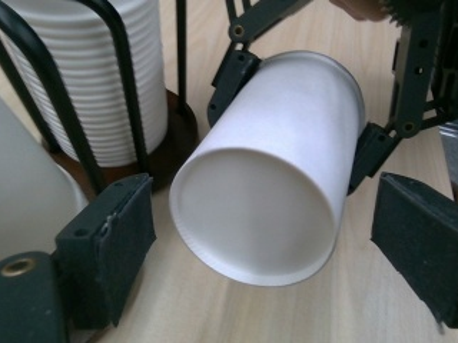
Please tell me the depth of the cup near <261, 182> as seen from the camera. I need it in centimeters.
The cup near <261, 182> sits about 8.9 centimeters away.

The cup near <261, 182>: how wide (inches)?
Somewhere near 1.9 inches.

